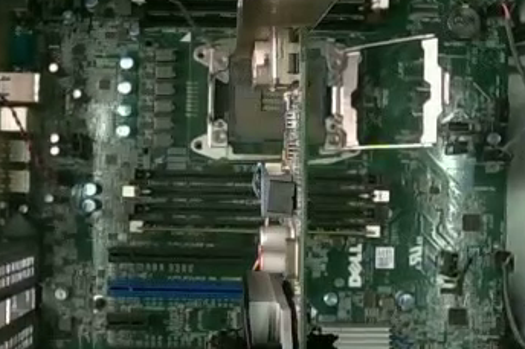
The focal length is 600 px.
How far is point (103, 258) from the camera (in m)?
0.367
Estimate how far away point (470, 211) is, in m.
0.367
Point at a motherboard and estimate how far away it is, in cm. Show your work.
Pixel: (148, 142)
Edges: (7, 177), (504, 187)
Size in the image = √((504 − 7)² + (187 − 177)²) = 497 px
Real size ≈ 29.9 cm
Depth = focal length × real size / size in the image = 600 × 29.9 / 497 = 36.1 cm
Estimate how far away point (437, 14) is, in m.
0.369
